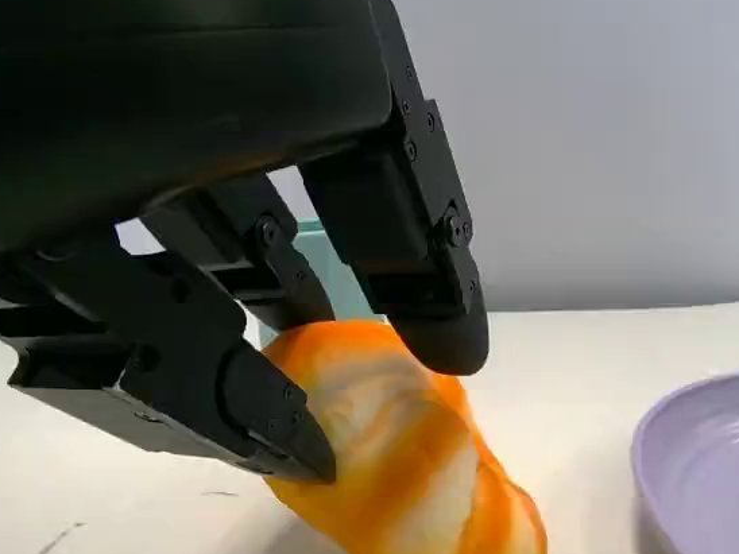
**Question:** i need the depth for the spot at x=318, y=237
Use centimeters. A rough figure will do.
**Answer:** Looks like 29 centimeters.

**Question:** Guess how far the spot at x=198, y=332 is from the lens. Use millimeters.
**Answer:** Looks like 95 millimeters.

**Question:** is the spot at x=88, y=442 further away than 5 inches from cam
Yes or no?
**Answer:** Yes

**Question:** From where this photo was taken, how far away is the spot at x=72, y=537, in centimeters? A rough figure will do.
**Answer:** About 21 centimeters from the camera.

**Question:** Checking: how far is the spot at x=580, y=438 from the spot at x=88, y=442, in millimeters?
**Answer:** It's about 249 millimeters.

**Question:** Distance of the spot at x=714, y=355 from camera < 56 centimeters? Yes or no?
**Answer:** Yes

